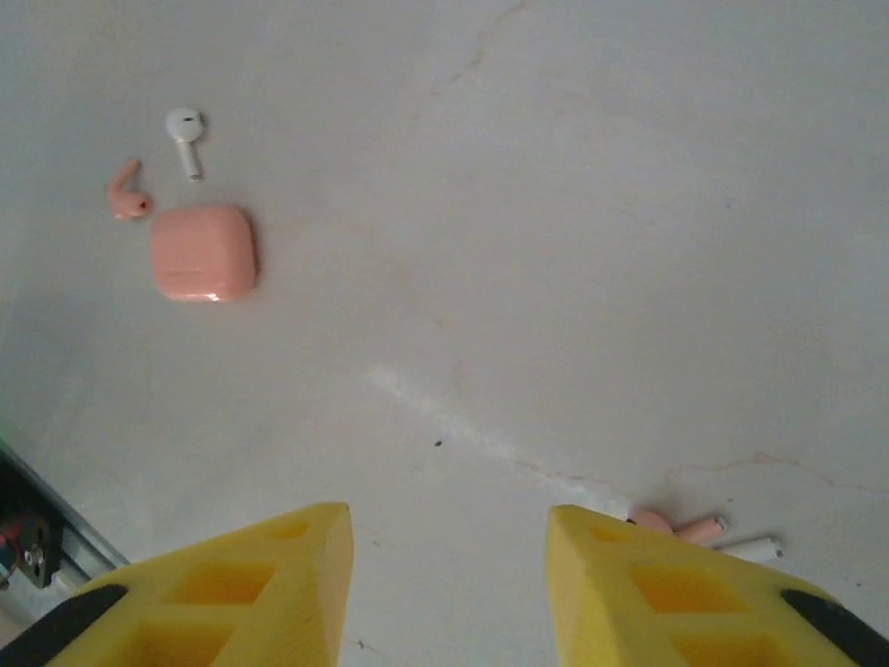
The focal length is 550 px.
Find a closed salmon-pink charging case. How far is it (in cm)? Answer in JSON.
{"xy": [204, 250], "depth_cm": 24.7}
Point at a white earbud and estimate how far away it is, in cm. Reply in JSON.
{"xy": [185, 136], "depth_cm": 26.1}
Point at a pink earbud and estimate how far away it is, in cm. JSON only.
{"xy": [127, 202], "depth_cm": 28.1}
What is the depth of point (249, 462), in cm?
28.6
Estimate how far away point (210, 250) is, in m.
0.246
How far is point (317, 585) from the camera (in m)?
0.072
